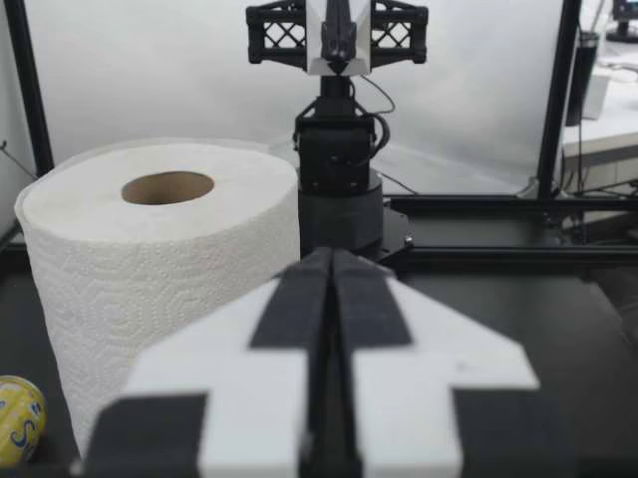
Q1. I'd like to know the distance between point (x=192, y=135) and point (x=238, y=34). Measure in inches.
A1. 6.1 inches.

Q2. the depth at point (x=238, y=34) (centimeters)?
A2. 81.7 centimeters.

